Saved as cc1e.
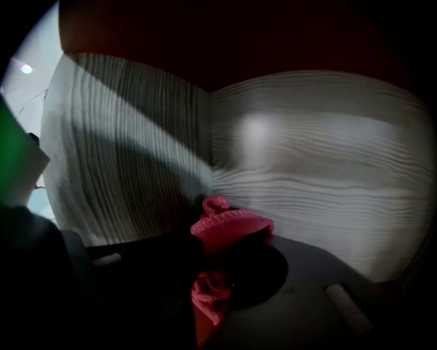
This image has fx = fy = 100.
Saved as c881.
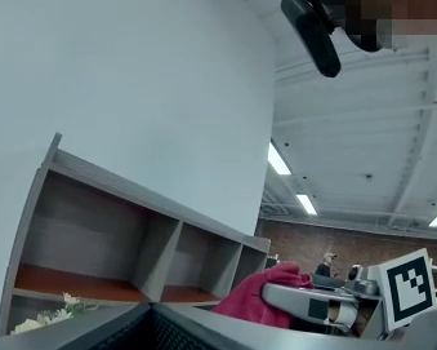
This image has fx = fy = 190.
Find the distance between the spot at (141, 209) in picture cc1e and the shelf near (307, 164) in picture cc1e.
I get 5.2 inches.
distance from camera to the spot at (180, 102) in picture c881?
Looks like 25.6 inches.
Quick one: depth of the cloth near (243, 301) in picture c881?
Depth: 8.7 inches.
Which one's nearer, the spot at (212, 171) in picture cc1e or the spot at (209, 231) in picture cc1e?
Looks like the spot at (209, 231) in picture cc1e.
